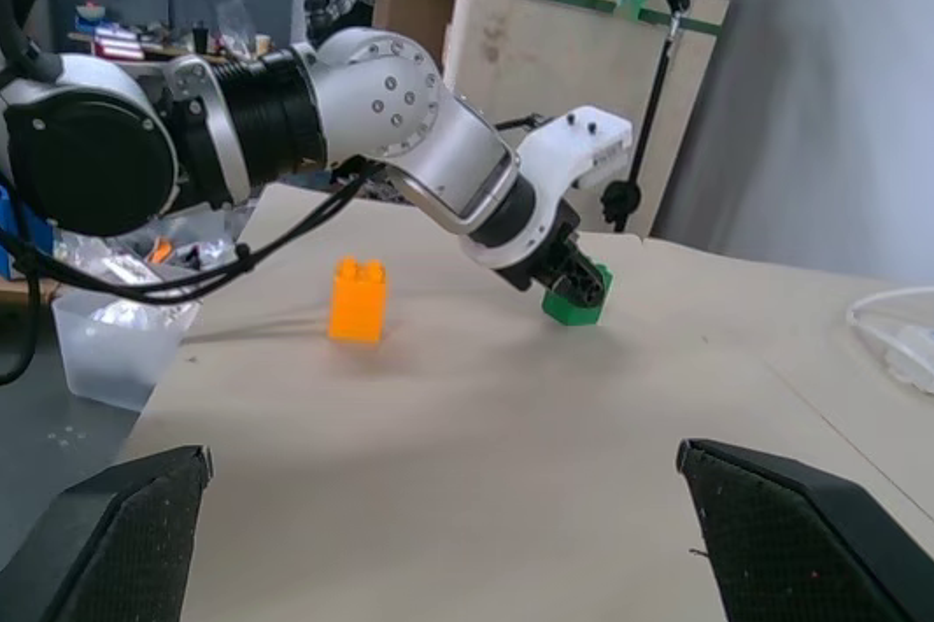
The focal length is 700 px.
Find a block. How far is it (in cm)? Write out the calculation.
Position in the image: (360, 282)
Opposite edges: (354, 340), (362, 264)
Size in the image = √((362 - 354)² + (340 - 264)²) = 76 px
Actual size ≈ 4.5 cm
Depth = focal length × actual size / size in the image = 700 × 4.5 / 76 = 41.4 cm
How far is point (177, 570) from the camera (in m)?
0.089
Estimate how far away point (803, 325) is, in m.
0.582
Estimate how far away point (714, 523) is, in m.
0.096
